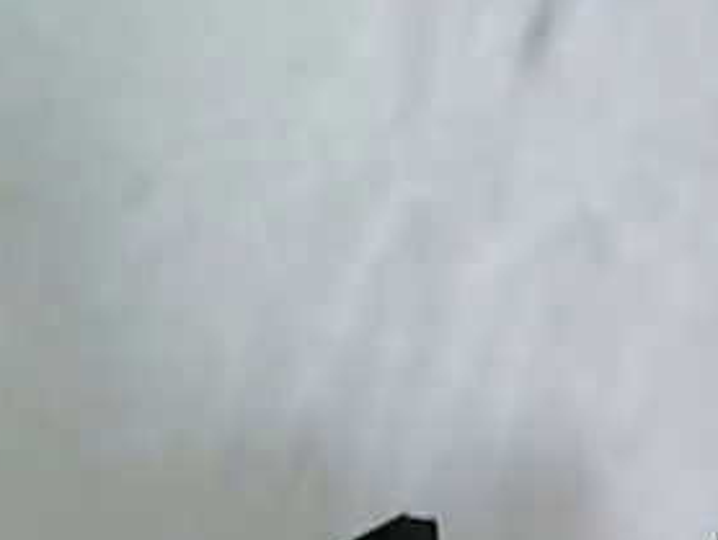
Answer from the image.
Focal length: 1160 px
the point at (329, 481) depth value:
16 centimeters
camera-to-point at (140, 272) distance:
18 centimeters
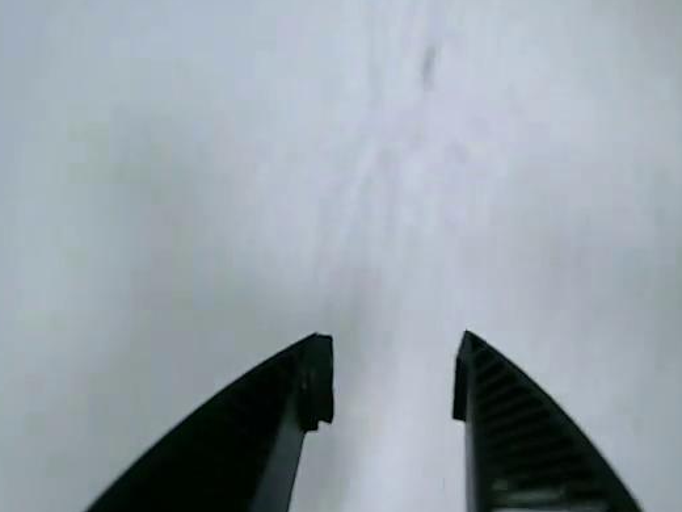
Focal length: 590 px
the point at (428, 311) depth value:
18 centimeters
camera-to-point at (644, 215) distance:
17 centimeters
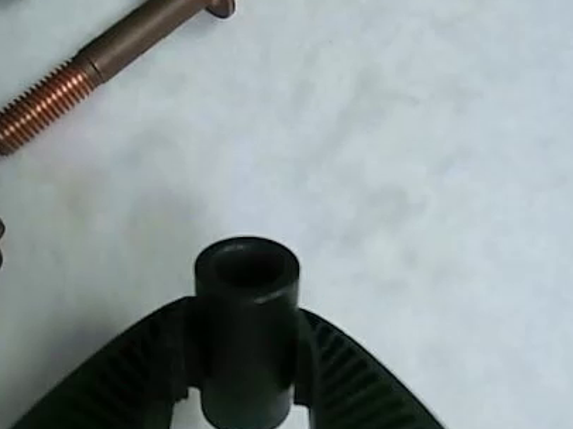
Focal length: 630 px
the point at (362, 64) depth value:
18 centimeters
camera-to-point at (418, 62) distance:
18 centimeters
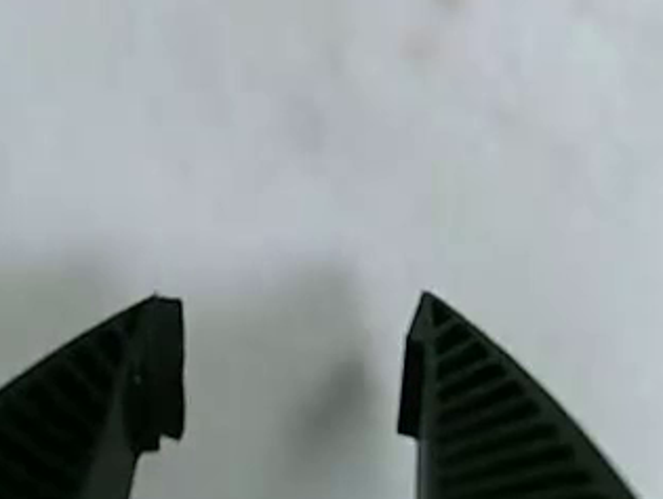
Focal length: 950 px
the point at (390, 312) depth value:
14 centimeters
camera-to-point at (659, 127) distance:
13 centimeters
